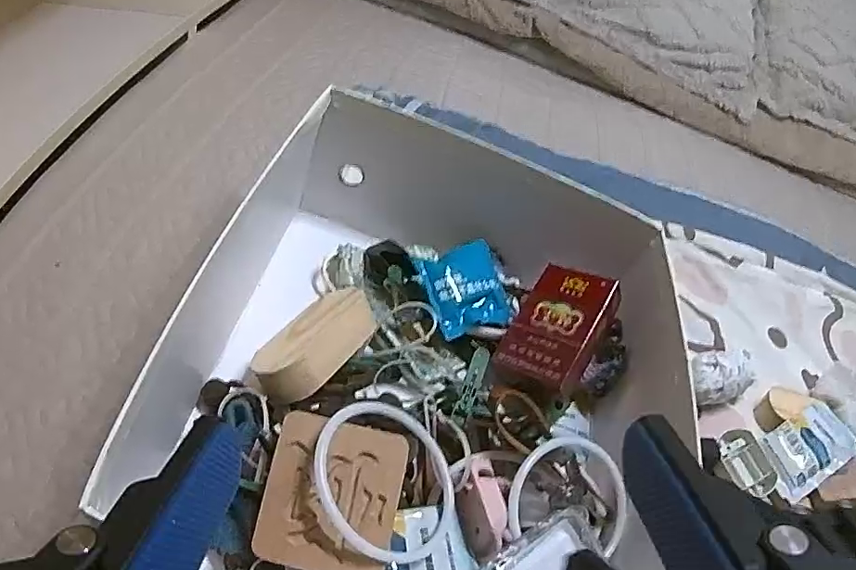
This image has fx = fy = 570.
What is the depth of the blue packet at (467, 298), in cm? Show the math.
True size ≈ 6.0 cm
Opposite edges: (451, 248), (478, 329)
Size in pixels = √((478 − 451)² + (329 − 248)²) = 85 px
Depth = focal length × true size / size in pixels = 570 × 6.0 / 85 = 40.2 cm
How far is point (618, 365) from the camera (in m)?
0.37
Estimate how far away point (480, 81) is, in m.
0.69
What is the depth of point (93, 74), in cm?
46.5
